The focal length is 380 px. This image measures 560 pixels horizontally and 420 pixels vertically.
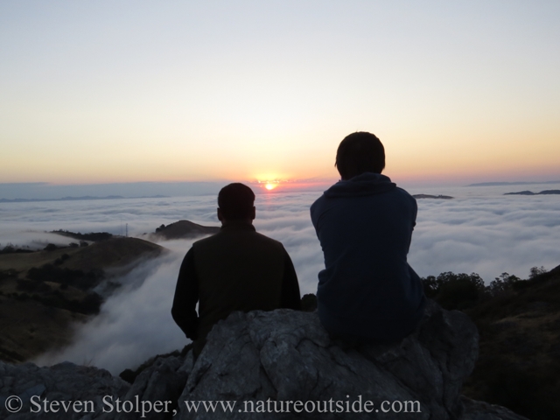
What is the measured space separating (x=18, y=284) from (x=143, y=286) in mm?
19001

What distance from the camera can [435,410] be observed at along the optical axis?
296 cm

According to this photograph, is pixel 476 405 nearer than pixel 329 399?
No

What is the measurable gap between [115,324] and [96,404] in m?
46.0

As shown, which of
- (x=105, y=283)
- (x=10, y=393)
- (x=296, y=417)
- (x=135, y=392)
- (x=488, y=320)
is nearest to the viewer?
(x=296, y=417)

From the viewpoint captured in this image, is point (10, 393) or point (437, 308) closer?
point (437, 308)

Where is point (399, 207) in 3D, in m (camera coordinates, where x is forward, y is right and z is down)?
(2.78, 0.88, -0.02)

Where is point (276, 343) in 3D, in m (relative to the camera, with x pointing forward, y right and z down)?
(2.97, -0.02, 1.05)

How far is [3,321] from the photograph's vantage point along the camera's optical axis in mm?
30766

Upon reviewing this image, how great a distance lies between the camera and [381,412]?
271 centimetres

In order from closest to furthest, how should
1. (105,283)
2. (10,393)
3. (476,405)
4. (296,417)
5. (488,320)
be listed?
(296,417), (476,405), (10,393), (488,320), (105,283)

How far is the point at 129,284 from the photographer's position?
59406mm

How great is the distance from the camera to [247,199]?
3.56 meters

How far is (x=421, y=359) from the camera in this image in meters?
3.12

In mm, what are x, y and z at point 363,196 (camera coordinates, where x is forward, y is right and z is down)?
(2787, 620, -101)

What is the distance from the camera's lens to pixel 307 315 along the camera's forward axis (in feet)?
11.3

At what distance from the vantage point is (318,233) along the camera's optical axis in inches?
118

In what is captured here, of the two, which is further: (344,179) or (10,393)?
(10,393)

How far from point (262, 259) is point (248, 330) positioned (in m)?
0.63

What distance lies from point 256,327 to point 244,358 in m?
0.27

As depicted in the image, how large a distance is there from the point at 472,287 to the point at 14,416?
2233 centimetres

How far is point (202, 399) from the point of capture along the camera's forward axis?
304cm

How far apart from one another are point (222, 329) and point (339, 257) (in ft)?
4.52
